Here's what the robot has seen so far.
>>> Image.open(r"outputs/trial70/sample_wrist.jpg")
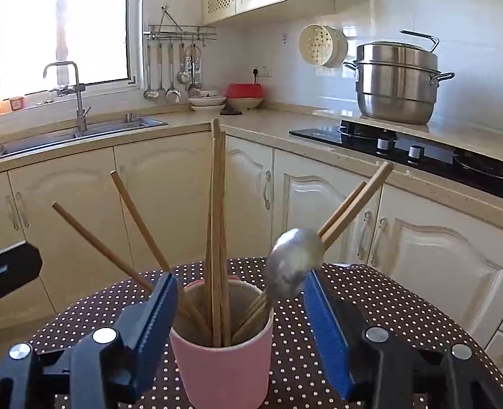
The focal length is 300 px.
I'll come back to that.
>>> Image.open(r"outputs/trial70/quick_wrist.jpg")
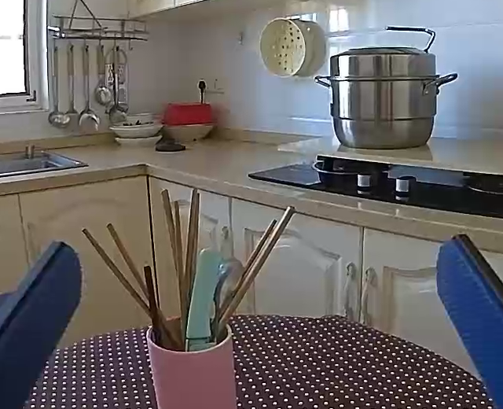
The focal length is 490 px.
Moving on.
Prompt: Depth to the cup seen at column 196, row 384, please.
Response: Maybe 42.3 cm.

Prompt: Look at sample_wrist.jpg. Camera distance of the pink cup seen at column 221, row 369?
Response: I'd estimate 18.4 cm.

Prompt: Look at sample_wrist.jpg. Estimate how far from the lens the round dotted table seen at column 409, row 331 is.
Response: About 30.4 cm.

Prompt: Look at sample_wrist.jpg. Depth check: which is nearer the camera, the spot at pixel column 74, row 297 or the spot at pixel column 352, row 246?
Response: Pretty sure it's the spot at pixel column 352, row 246.

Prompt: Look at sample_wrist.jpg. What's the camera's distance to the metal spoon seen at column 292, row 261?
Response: About 17.5 cm.

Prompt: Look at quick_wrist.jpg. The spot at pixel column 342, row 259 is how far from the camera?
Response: The spot at pixel column 342, row 259 sits about 99.3 cm away.

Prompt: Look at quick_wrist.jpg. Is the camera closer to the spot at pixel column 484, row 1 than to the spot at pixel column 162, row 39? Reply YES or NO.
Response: YES

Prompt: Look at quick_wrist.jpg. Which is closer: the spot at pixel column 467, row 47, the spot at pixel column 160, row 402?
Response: The spot at pixel column 160, row 402, it seems.

